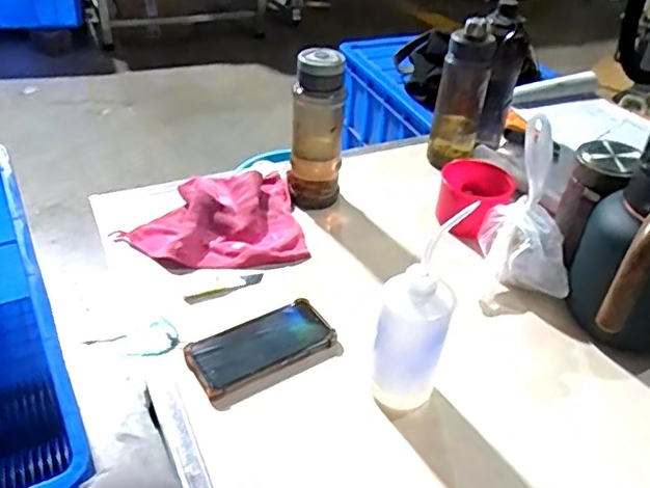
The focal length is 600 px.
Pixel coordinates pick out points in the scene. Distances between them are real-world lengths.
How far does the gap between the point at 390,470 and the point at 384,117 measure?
1.171 metres

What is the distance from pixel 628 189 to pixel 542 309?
182 mm

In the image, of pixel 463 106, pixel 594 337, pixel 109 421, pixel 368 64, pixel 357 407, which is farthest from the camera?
pixel 368 64

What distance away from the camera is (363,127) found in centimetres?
173.3

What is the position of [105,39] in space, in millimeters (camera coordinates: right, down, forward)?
(-898, -834, 2464)

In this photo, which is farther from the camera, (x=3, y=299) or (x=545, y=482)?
(x=3, y=299)

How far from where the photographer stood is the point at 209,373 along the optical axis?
2.378ft

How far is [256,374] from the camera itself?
2.129 ft

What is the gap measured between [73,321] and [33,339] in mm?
164

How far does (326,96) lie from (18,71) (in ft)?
7.327

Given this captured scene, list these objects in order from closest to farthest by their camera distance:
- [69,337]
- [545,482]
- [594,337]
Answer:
[545,482] → [594,337] → [69,337]

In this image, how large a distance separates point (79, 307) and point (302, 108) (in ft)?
2.771

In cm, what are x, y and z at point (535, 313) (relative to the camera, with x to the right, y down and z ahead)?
(26.6, 8.7, 76.2)

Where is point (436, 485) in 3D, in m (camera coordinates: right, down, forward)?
(0.108, 0.234, 0.583)

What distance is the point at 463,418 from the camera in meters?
0.608

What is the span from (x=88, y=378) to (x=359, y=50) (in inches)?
44.12

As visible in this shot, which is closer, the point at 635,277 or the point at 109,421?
the point at 635,277

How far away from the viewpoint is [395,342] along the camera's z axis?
573mm

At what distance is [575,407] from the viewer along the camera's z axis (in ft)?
2.101

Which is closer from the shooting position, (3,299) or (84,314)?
(3,299)

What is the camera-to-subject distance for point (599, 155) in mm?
770

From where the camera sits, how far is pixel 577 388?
668 millimetres

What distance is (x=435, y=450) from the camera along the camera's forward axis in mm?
604
